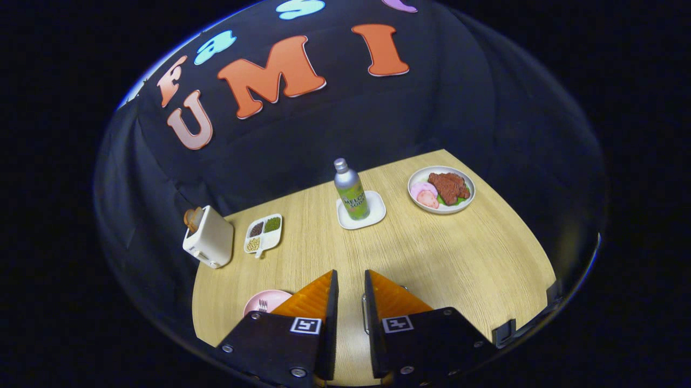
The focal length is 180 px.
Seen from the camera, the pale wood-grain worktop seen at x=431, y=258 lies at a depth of 13.7 in.
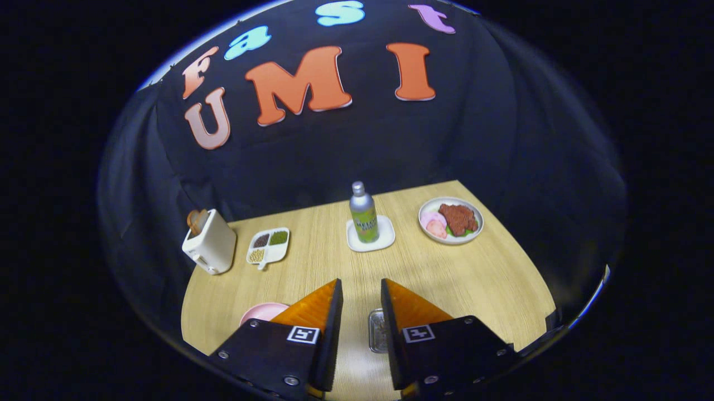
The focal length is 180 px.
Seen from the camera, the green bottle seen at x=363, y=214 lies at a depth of 17.4 in.
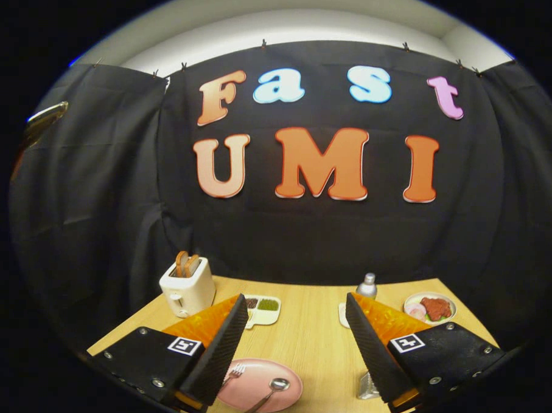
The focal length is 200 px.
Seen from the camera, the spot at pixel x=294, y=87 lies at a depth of 28.3 in.
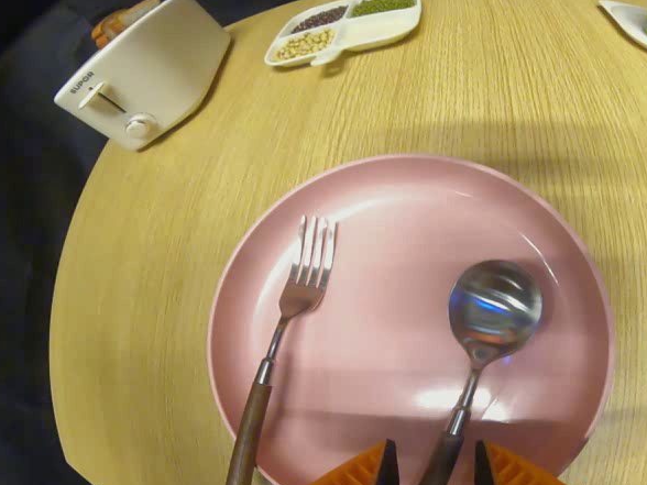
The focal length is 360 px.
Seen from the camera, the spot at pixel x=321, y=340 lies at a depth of 8.0 in.
